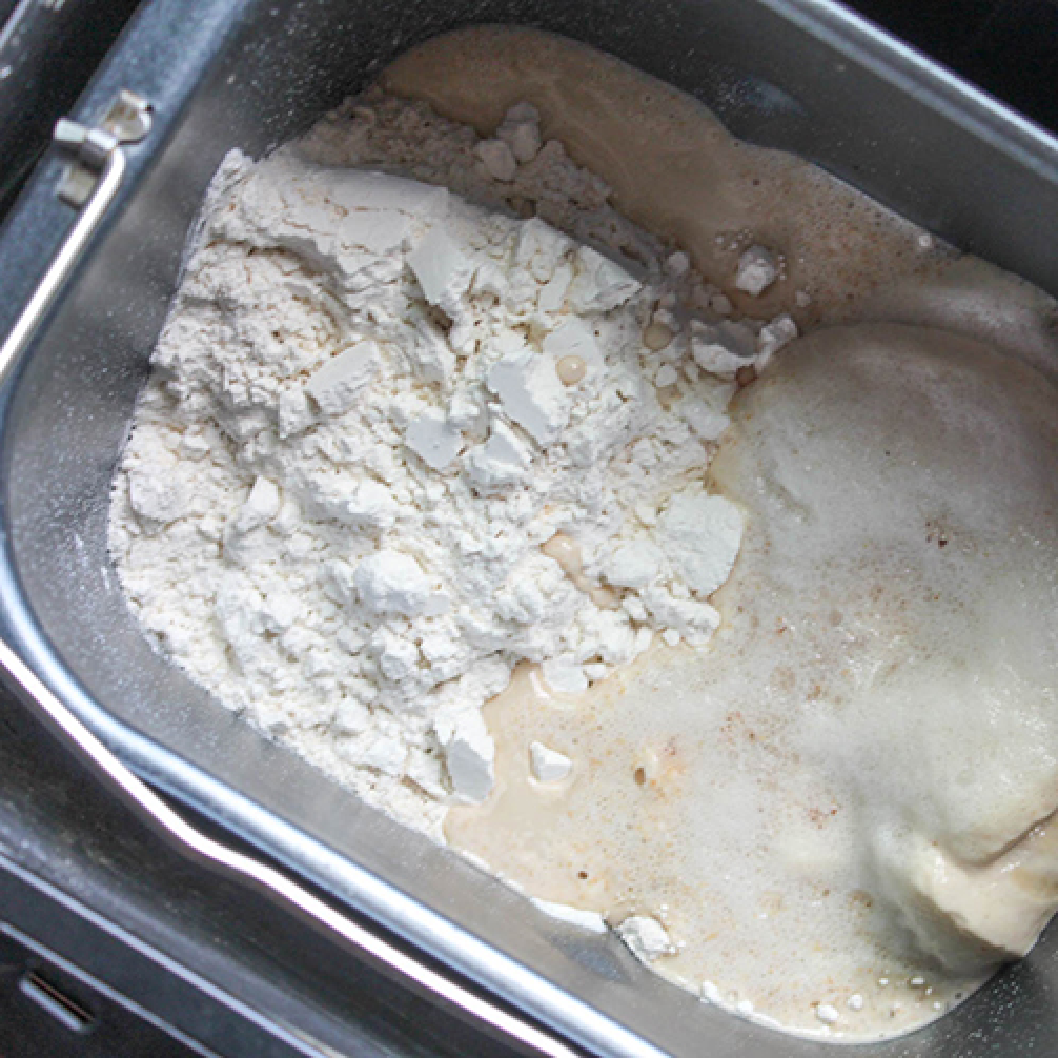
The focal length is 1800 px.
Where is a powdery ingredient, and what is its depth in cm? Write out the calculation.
Location: (421, 449)
Opposite edges: (314, 758), (535, 114)
Size in pixels = sqrt((535 - 314)^2 + (758 - 114)^2) = 681 px
Physical size ≈ 11.2 cm
Depth = focal length * physical size / size in pixels = 1800 * 11.2 / 681 = 29.6 cm
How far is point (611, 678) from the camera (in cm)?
30.9
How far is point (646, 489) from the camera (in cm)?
30.7
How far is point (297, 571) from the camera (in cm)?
29.7
